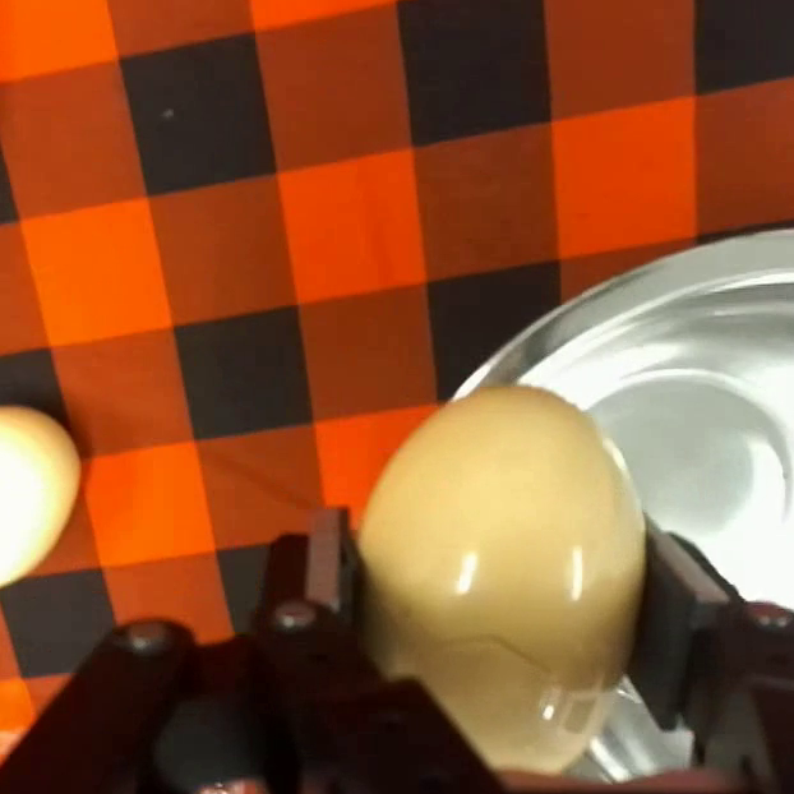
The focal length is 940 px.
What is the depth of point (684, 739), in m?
0.290
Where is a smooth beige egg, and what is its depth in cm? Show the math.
Position in the image: (503, 517)
Endpoints: (363, 561), (640, 591)
Apparent size = √((640 - 363)² + (591 - 561)²) = 279 px
Actual size ≈ 4.2 cm
Distance from the camera = focal length · actual size / apparent size = 940 · 4.2 / 279 = 14.2 cm
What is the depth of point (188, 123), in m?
0.273
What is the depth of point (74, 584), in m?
0.330
